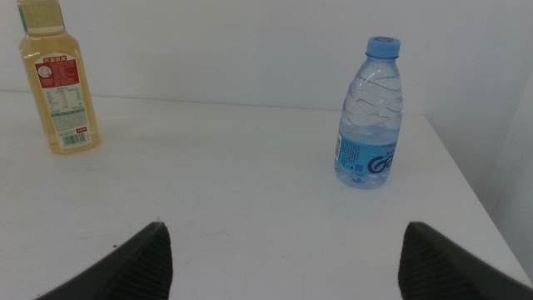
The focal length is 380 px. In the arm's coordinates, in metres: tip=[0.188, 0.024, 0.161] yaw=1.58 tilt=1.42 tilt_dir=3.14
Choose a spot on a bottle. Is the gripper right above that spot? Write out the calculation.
Bottle: pixel (48, 47)
Spot straight below the gripper: below the image
Offset right in the image ≈ -0.244 m
Offset up in the image ≈ 0.327 m
Image right, in the arm's axes = (cos(yaw), sin(yaw)) = (cos(1.58), sin(1.58)) = (-0.009, 1.000)
Image up, in the arm's axes = (-sin(yaw), cos(yaw)) = (-1.000, -0.009)
Move = offset right × image right + offset up × image up = -0.244 × (-0.009, 1.000) + 0.327 × (-1.000, -0.009) = (-0.325, -0.247) m
Target = tip + move = (0.188, 0.024) + (-0.325, -0.247) = (-0.137, -0.223) m
Length of the move = √((-0.325)² + (-0.247)²) = 0.408 m
Lined up (within 0.02 m)? 0.408 ≥ 0.02, so no
